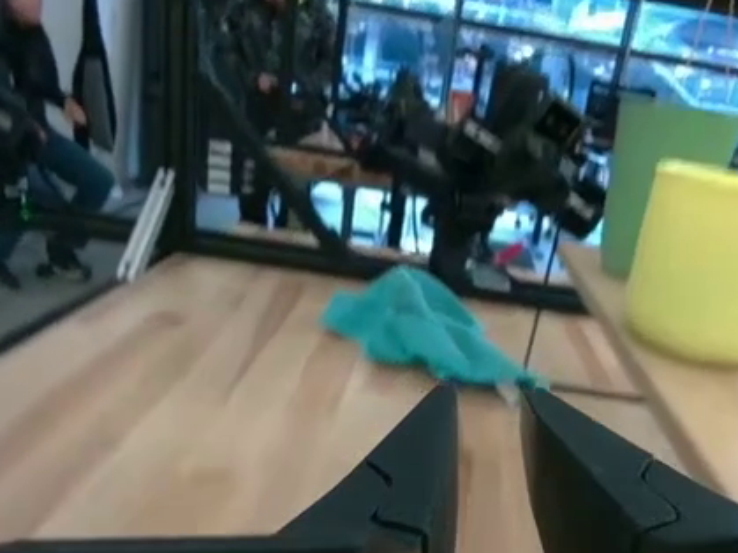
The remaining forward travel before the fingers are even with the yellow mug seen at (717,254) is 16.7 centimeters.
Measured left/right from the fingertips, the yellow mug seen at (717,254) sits 11.6 centimeters right.
